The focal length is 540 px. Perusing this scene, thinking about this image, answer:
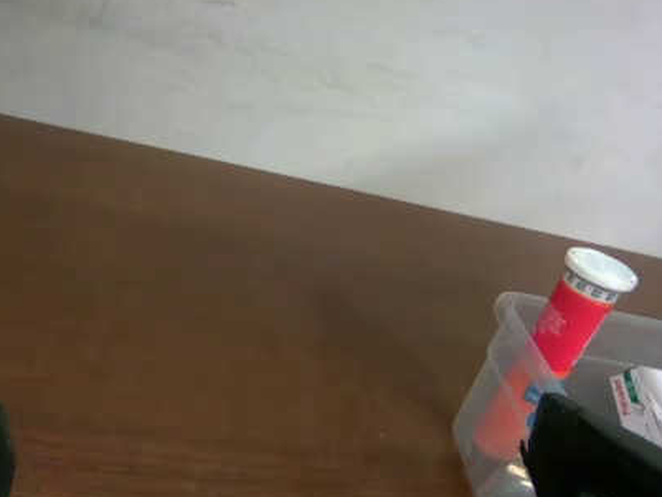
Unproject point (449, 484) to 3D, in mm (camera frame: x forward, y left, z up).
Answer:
(315, -67, -134)

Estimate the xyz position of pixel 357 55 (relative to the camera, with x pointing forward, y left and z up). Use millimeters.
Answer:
(567, -27, 204)

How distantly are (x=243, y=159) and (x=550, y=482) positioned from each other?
0.554 m

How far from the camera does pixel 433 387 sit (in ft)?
1.260

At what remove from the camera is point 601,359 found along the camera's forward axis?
34.8 cm

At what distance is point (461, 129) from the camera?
2.046 ft

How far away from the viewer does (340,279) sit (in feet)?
1.539

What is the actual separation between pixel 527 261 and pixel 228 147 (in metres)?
0.356

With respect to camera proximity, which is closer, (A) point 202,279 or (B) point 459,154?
(A) point 202,279

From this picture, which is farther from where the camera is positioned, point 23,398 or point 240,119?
point 240,119

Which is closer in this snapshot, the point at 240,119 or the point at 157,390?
the point at 157,390

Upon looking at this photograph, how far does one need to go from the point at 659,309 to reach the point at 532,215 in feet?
0.558

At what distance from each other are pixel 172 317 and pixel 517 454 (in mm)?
226

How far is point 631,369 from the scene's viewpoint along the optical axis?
348mm

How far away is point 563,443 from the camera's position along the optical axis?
0.089 metres

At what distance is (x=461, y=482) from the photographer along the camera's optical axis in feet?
1.048

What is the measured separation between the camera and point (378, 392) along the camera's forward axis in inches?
14.26

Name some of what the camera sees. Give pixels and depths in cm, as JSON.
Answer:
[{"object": "pale wall", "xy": [405, 52], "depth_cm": 57.1}, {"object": "container", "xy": [492, 426], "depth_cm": 30.4}]
